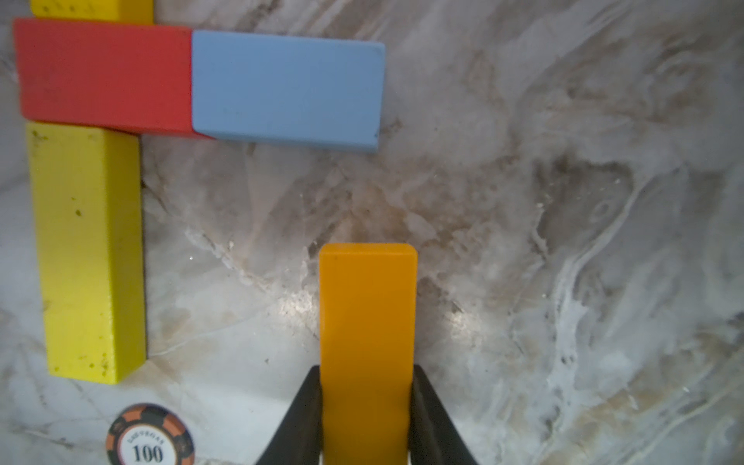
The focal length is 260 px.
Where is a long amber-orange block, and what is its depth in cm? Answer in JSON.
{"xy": [368, 273], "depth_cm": 7.6}
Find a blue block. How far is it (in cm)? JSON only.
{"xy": [277, 89], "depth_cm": 8.0}
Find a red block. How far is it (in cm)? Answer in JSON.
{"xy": [107, 74], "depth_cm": 8.3}
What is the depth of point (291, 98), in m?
0.081
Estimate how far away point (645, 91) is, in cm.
8.7
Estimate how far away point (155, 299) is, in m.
0.109
